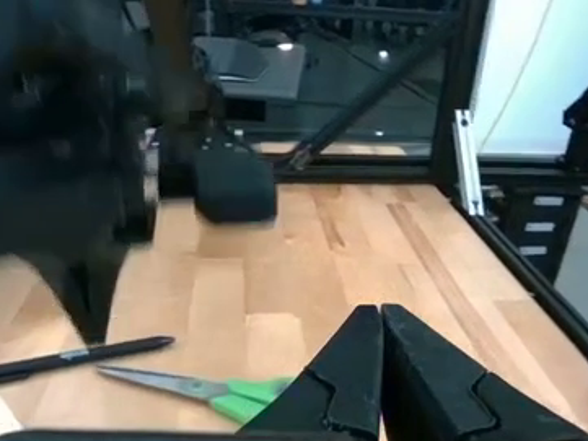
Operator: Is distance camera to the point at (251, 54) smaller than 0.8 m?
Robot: No
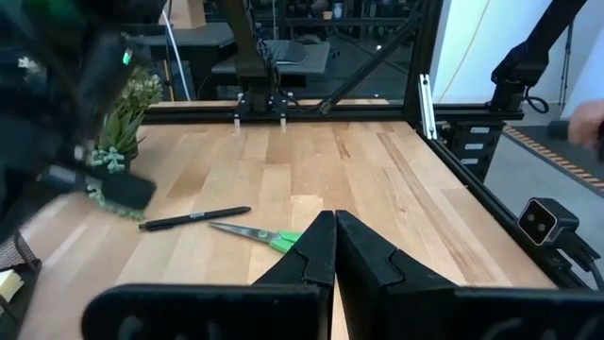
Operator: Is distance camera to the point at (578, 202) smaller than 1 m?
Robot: No
